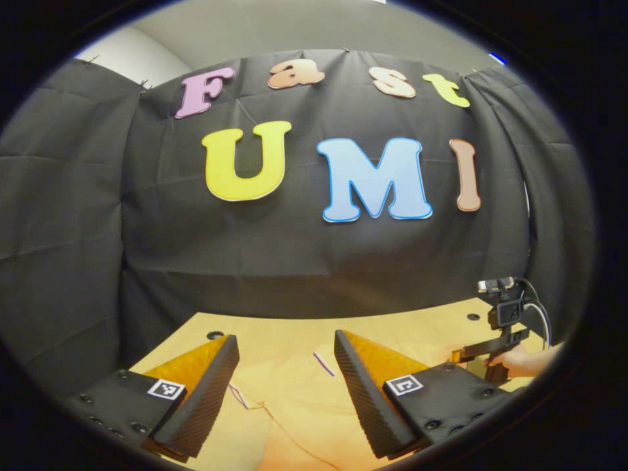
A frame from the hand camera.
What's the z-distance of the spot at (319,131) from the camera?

62.5 centimeters

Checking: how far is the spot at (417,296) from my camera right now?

67.6 centimeters

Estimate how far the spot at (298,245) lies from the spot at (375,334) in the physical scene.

40.6 centimeters

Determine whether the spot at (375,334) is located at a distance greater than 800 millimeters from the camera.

No

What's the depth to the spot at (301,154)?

63.4 centimeters

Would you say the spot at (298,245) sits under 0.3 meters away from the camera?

No

